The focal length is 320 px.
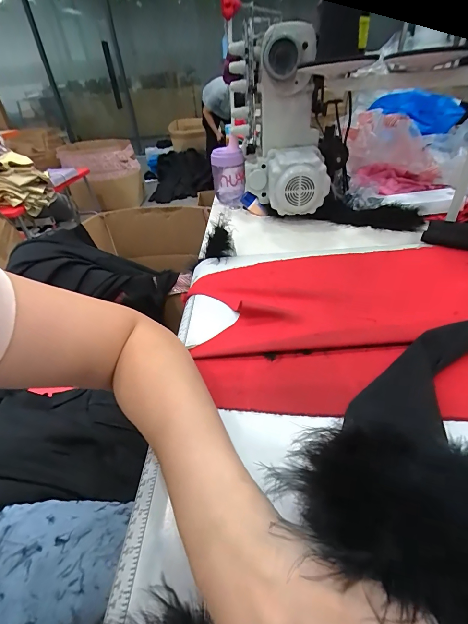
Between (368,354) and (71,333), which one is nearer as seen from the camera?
(71,333)

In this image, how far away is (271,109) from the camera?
27.78 inches

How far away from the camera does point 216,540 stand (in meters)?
0.173

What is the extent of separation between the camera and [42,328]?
27.5 centimetres

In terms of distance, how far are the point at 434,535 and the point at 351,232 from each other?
0.592 m

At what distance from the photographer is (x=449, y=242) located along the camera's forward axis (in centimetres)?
52.8

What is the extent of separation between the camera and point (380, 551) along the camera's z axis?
0.147 m

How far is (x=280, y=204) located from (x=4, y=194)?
193.9 cm

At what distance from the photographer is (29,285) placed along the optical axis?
0.265m

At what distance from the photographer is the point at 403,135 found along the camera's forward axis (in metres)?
0.752

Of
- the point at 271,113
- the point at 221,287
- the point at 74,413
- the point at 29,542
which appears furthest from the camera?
the point at 271,113

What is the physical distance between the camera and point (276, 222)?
0.719 meters

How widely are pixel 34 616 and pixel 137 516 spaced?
0.520 feet

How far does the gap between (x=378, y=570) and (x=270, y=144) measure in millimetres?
804

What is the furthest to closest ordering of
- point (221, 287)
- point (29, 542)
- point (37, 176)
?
1. point (37, 176)
2. point (221, 287)
3. point (29, 542)

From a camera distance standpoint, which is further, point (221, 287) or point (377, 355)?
point (221, 287)

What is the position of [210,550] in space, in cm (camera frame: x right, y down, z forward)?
(-1.3, 13.0, 17.3)

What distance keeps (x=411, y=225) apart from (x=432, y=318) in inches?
12.51

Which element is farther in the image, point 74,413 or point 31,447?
point 74,413

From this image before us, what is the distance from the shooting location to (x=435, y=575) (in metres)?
0.138

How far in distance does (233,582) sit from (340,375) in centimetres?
21.7

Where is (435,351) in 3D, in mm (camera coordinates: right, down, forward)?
(211, 42, 338)

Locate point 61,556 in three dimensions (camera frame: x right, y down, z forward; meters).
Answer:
(-0.170, 0.241, 0.315)
